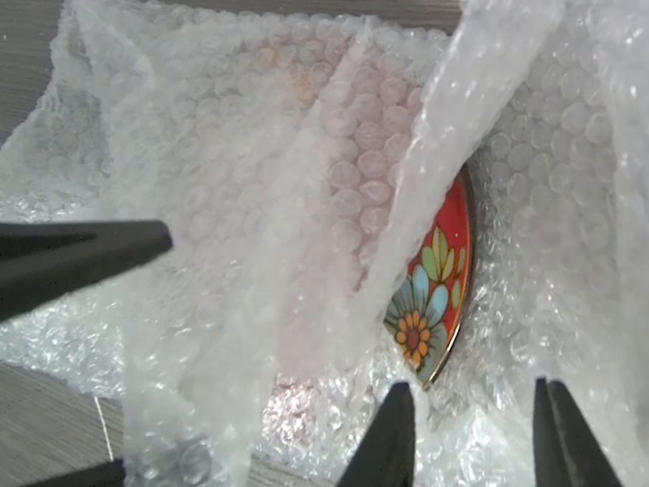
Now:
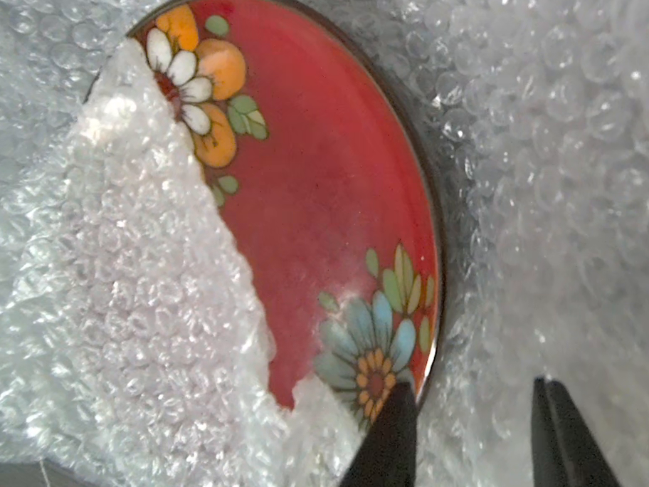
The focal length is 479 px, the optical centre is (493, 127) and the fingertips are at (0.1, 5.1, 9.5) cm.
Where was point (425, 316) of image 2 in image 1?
[457, 280]
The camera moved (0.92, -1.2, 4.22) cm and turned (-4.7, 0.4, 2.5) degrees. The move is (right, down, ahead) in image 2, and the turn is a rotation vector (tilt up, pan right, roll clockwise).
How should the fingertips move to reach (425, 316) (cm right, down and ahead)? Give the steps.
In image 1: (457, 280)
Lens distortion: small
Without the rotation = (457, 280) rotated by (4.7, -0.4, -2.5) degrees = (460, 239)
Shift in y = 239 - 316 = -77 px
Pixels from centre = 239 - 127 = 112 px
Depth = (focal length · move down - pixels from centre · move ahead) / shift = (479 · (-1.2) - 112 · 4.22) / (-77) = (-574.8 - 472.64) / (-77) = -1047.44 / (-77) = 13.6 cm
Right of the camera ≈ -1.9 cm
Down from the camera ≈ 5.0 cm
Offset = (right, down, depth) - fingertips = (-1.9, 5.0, 13.6) - (0.1, 5.1, 9.5) = (-2.0, -0.1, 4.1) cm
If I closed now, would that point be between the fingertips? no
